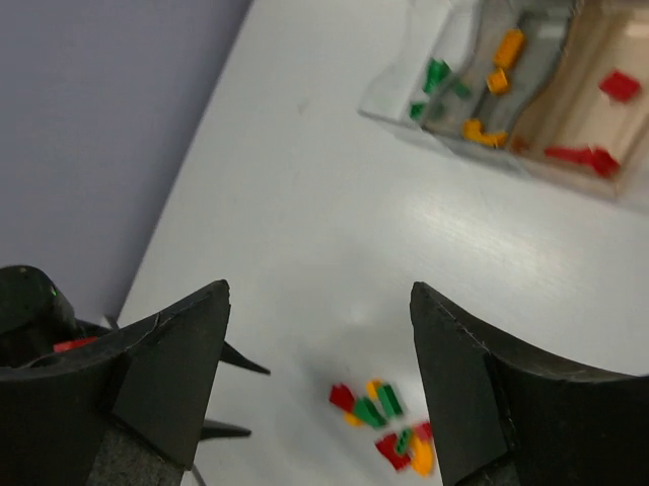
What is the direct line distance between point 374,180 and point 203,80? Use millimetres. Measured in 3D, the distance from point 374,180 to point 203,80 is 468 millimeters.
closer to camera: point 209,371 or point 203,80? Of point 209,371 and point 203,80, the camera is closer to point 209,371.
Is the gap between the camera and point 459,396 smaller than 45 millimeters? Answer yes or no. no
What's the 3D distance point 54,269 to point 39,54? Use millimetres. The segment joining point 54,269 and point 39,54 has a length of 364 millimeters.
Give me the depth of point 54,269. Use millimetres. In this image, the depth of point 54,269 is roughly 719 millimeters.
Which has more distance from the camera: point 520,195 or point 39,54? Comparing point 520,195 and point 39,54, the more distant object is point 39,54.
